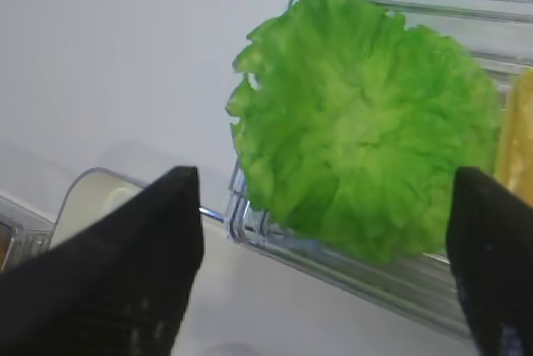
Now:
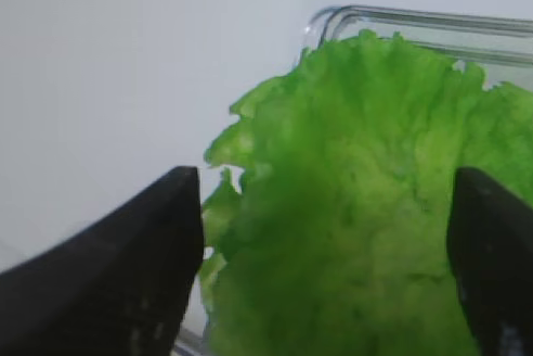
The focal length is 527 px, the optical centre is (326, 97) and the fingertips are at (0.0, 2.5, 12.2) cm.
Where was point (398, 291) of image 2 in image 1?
[351, 152]
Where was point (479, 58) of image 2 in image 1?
[402, 8]
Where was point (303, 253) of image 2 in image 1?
[293, 123]
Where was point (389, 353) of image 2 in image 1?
[346, 187]
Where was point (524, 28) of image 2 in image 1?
out of view
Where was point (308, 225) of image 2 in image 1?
[296, 107]
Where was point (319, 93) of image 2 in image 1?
[300, 28]
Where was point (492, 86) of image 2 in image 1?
[410, 27]
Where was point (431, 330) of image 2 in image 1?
[371, 173]
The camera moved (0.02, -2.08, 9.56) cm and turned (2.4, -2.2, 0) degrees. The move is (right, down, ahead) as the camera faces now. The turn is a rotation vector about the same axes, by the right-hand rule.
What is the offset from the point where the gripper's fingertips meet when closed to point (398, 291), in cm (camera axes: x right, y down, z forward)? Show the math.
In image 1: (351, 152)
Lens distortion: small
Without the rotation = (351, 152) rotated by (-2.4, 2.2, 0) degrees = (372, 175)
Disparity in y = 175 - 291 = -116 px
Pixels from centre = 175 - 97 = 78 px
Depth = (focal length · move down - pixels from centre · move ahead) / disparity = (527 · (-2.08) - 78 · 9.56) / (-116) = (-1096.16 - 745.68) / (-116) = -1841.84 / (-116) = 15.9 cm
Right of the camera = (x - centre x) · depth / focal length = (398 - 326) · 15.9 / 527 = 2.2 cm
Down from the camera = (y - centre y) · depth / focal length = (291 - 97) · 15.9 / 527 = 5.9 cm
From the fingertips = (right, down, depth) - fingertips = (2.2, 5.9, 15.9) - (0.0, 2.5, 12.2) = (2.2, 3.4, 3.7) cm
Between the fingers? no
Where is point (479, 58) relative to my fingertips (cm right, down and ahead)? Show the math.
In image 1: (402, 8)
Lens distortion: small
Without the rotation = (402, 8) rotated by (-2.4, 2.2, 0) degrees = (422, 30)
Disparity in x = 422 - 479 = -57 px
Pixels from centre = 422 - 326 = 96 px
Depth = (focal length · move right - pixels from centre · move ahead) / disparity = (527 · 0.02 - 96 · 9.56) / (-57) = (10.54 - 917.76) / (-57) = -907.22 / (-57) = 15.9 cm
Right of the camera = (x - centre x) · depth / focal length = (479 - 326) · 15.9 / 527 = 4.6 cm
Down from the camera = (y - centre y) · depth / focal length = (58 - 97) · 15.9 / 527 = -1.2 cm
From the fingertips = (right, down, depth) - fingertips = (4.6, -1.2, 15.9) - (0.0, 2.5, 12.2) = (4.6, -3.7, 3.7) cm
Between the fingers? no
